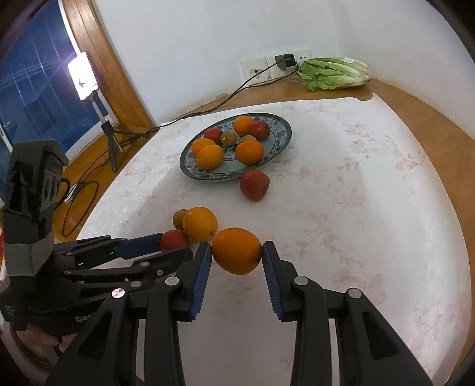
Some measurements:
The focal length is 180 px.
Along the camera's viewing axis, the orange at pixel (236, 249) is 110 mm out.
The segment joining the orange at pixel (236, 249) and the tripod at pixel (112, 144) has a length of 522 mm.
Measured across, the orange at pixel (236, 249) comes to 33 mm.
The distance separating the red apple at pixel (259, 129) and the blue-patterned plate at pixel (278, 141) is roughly 31 mm.
